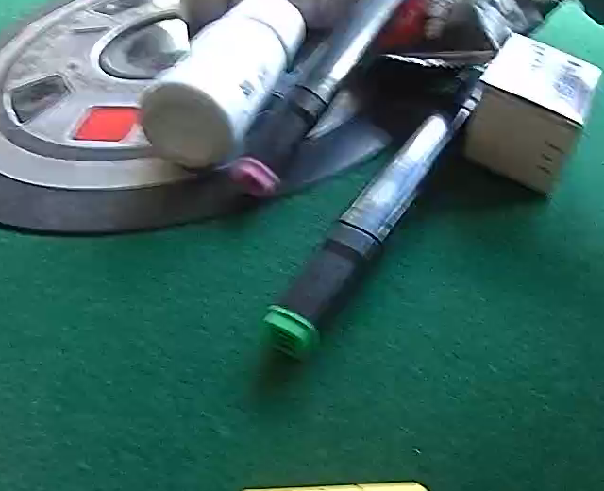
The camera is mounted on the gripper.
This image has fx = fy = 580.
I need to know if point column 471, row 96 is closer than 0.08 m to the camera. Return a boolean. false
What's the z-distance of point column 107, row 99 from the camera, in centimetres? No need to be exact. 23 cm
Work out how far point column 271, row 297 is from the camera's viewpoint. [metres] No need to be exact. 0.16 m
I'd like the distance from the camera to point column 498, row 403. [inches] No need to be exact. 5 in
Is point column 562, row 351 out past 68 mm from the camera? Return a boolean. true
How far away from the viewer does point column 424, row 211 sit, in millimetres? 183 mm
